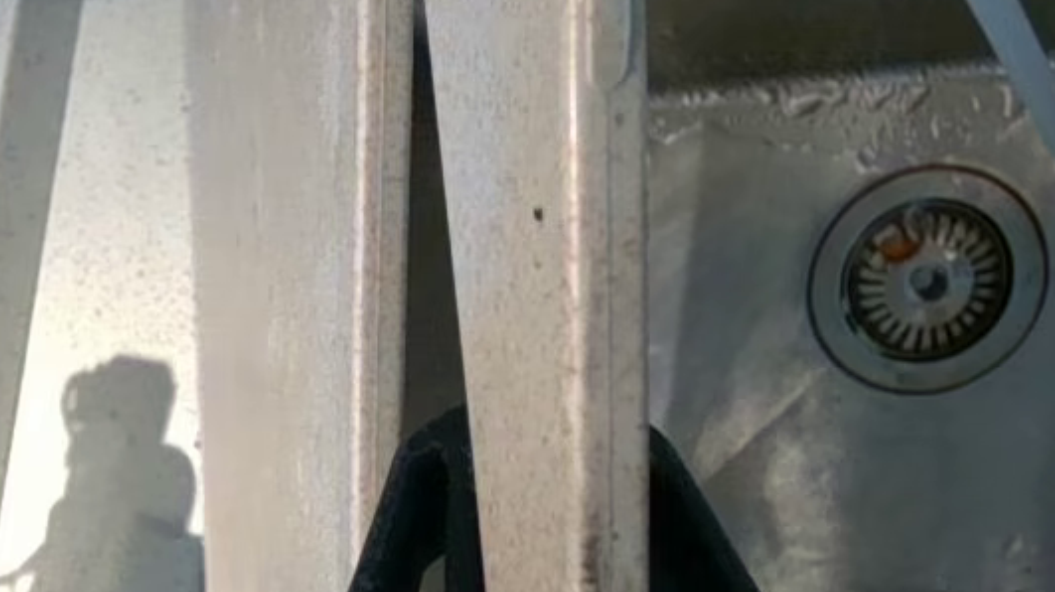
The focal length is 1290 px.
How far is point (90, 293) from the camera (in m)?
0.688
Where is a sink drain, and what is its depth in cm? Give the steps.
Position in the image: (928, 267)
Edge pixels: (809, 280), (1044, 280)
Apparent size = 1044 - 809 = 235 px
Physical size ≈ 11.1 cm
Depth = focal length · physical size / apparent size = 1290 · 11.1 / 235 = 60.9 cm
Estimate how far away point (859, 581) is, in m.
0.636
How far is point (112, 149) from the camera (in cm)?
69.1
